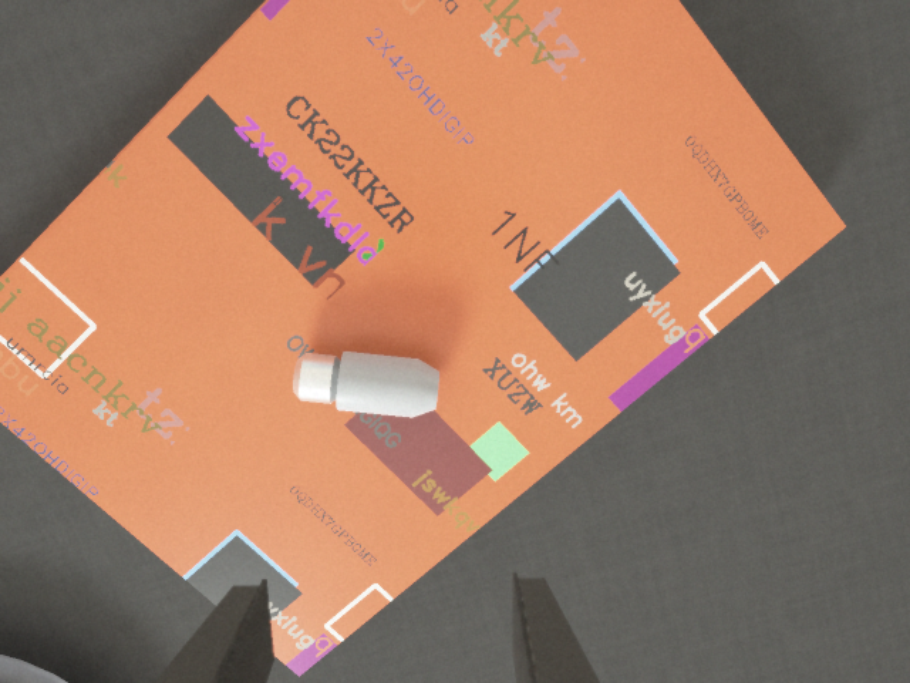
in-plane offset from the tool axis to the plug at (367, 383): 0.6 in to the left; 0.3 in up.
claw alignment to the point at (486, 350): 0.9 in to the right; 0.5 in up.
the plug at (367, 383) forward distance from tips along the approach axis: 4.0 in.
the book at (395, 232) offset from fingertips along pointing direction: 4.8 in.
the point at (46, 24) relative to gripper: 4.6 in to the left; 4.5 in up; 5.5 in forward.
